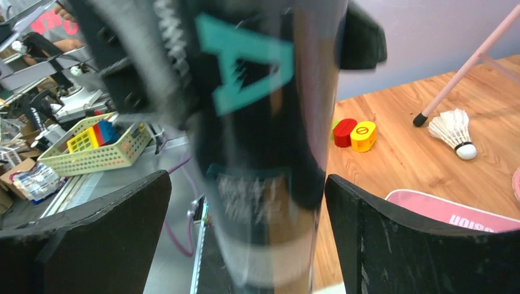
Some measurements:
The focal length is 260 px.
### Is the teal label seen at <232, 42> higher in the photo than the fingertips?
Yes.

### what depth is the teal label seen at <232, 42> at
In camera coordinates, the teal label seen at <232, 42> has a depth of 68 millimetres.

